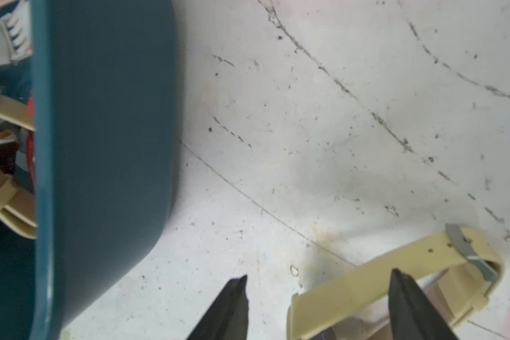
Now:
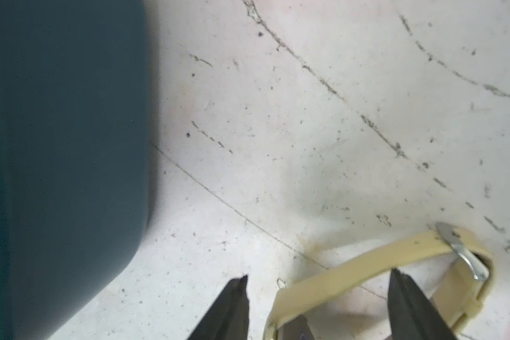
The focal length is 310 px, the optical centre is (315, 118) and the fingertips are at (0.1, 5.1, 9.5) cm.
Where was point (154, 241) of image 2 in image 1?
[175, 230]
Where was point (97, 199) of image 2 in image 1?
[132, 183]
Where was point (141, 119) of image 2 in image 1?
[169, 114]
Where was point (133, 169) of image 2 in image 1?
[161, 159]
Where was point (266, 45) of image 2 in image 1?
[285, 47]
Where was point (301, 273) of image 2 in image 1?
[314, 260]
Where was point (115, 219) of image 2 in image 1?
[144, 204]
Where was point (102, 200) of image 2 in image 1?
[135, 185]
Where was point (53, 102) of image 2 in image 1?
[102, 95]
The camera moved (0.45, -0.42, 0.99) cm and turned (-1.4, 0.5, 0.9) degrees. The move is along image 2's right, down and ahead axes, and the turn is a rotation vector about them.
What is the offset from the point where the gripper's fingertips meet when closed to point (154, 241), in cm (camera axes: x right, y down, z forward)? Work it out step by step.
Same point in image 1: (175, 230)
Lens distortion: small
Corrected for the turn = (175, 230) rotated by (1.4, -0.5, -0.9) degrees = (175, 224)
Shift in x = 175 − 154 = 21 px
Pixels from centre = 175 − 315 = -140 px
Depth = (focal length × move right − pixels from centre × move ahead) / shift = (310 × 0.45 − (-140) × 0.99) / 21 = (139.5 − (-138.6)) / 21 = 278.1 / 21 = 13.2 cm
Right of the camera ≈ -6.8 cm
Down from the camera ≈ 4.9 cm
Offset = (right, down, depth) − fingertips = (-6.8, 4.9, 13.2) − (0.1, 5.1, 9.5) = (-6.9, -0.2, 3.7) cm
Between the fingers? no
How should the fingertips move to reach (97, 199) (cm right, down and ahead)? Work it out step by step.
Same point in image 1: (132, 183)
Lens distortion: small
Corrected for the turn = (132, 183) rotated by (1.4, -0.5, -0.9) degrees = (130, 178)
Shift in x = 130 − 97 = 33 px
Pixels from centre = 130 − 315 = -185 px
Depth = (focal length × move right − pixels from centre × move ahead) / shift = (310 × 0.45 − (-185) × 0.99) / 33 = (139.5 − (-183.15)) / 33 = 322.65 / 33 = 9.8 cm
Right of the camera ≈ -6.9 cm
Down from the camera ≈ 2.4 cm
Offset = (right, down, depth) − fingertips = (-6.9, 2.4, 9.8) − (0.1, 5.1, 9.5) = (-7.0, -2.7, 0.3) cm
Between the fingers? no
